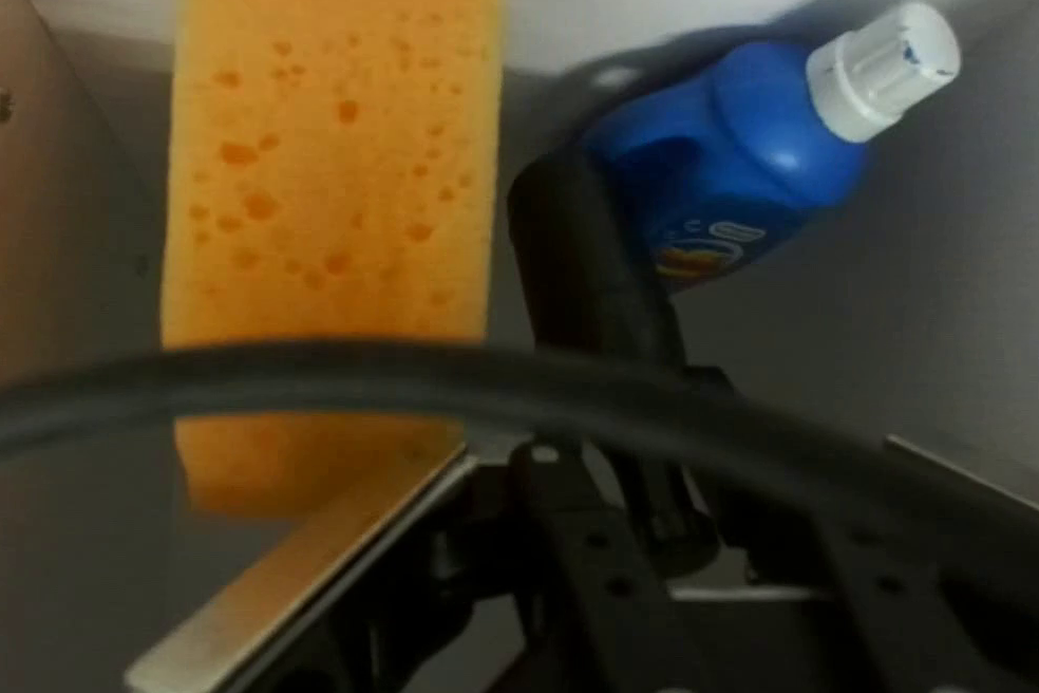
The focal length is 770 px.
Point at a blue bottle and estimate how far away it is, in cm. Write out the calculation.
Pixel: (730, 153)
Edges: (744, 44), (829, 206)
Size in the image = sqrt((829 - 744)^2 + (206 - 44)^2) = 183 px
True size ≈ 4.5 cm
Distance from the camera = focal length * true size / size in the image = 770 * 4.5 / 183 = 18.9 cm
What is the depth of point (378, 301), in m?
0.140
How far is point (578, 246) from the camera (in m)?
0.181
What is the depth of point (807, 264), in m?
0.263
